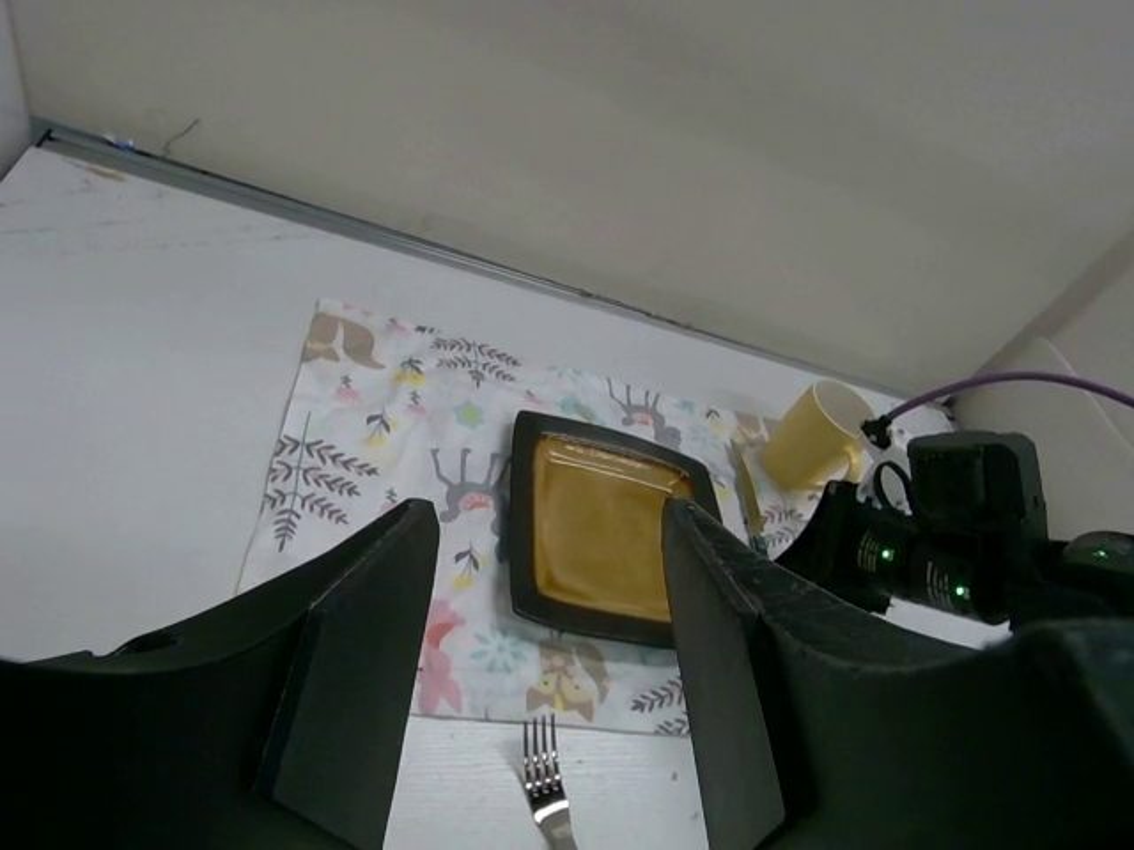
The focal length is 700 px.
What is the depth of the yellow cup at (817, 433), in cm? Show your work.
Actual size ≈ 10.7 cm
Edge pixels: (807, 486), (828, 381)
Apparent size = √((828 − 807)² + (486 − 381)²) = 107 px
Distance from the camera = focal length × actual size / apparent size = 700 × 10.7 / 107 = 70.0 cm
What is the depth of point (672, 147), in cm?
69.0
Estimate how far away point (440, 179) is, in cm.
68.7
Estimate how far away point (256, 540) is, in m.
0.447
